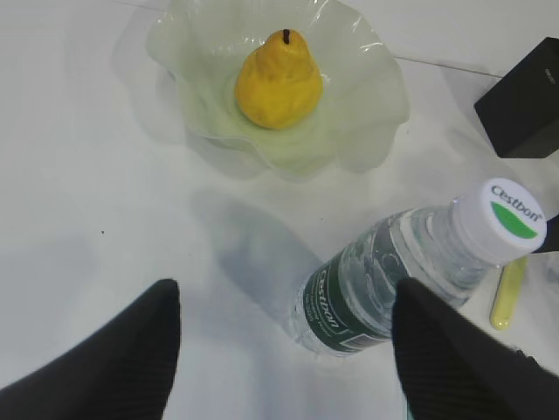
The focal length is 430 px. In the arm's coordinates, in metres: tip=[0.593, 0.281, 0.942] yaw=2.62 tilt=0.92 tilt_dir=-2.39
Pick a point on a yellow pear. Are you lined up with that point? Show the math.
Yellow pear: at (278, 80)
Where the gripper would land if lowered vertically: (180, 377)
Error right in the image ≈ 0.040 m
Error up in the image ≈ 0.206 m
Image right, in the arm's axes = (cos(yaw), sin(yaw)) = (cos(2.62), sin(2.62)) = (-0.867, 0.498)
Image up, in the arm's axes = (-sin(yaw), cos(yaw)) = (-0.498, -0.867)
Move = error right × image right + error up × image up = 0.040 × (-0.867, 0.498) + 0.206 × (-0.498, -0.867) = (-0.137, -0.159) m
New position = tip + move = (0.593, 0.281) + (-0.137, -0.159) = (0.456, 0.122) m
Distance to move = √((-0.137)² + (-0.159)²) = 0.210 m
Lined up (within 0.02 m)? 0.210 ≥ 0.02, so no
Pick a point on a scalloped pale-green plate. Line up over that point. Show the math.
Scalloped pale-green plate: at (367, 113)
Where the gripper would land if lowered vertically: (180, 377)
Error right in the image ≈ 0.141 m
Error up in the image ≈ 0.231 m
Image right, in the arm's axes = (cos(yaw), sin(yaw)) = (cos(2.62), sin(2.62)) = (-0.867, 0.498)
Image up, in the arm's axes = (-sin(yaw), cos(yaw)) = (-0.498, -0.867)
Move = error right × image right + error up × image up = 0.141 × (-0.867, 0.498) + 0.231 × (-0.498, -0.867) = (-0.237, -0.130) m
New position = tip + move = (0.593, 0.281) + (-0.237, -0.130) = (0.356, 0.151) m
Distance to move = √((-0.237)² + (-0.130)²) = 0.270 m
Lined up already (within 0.02 m)? 0.270 ≥ 0.02, so no
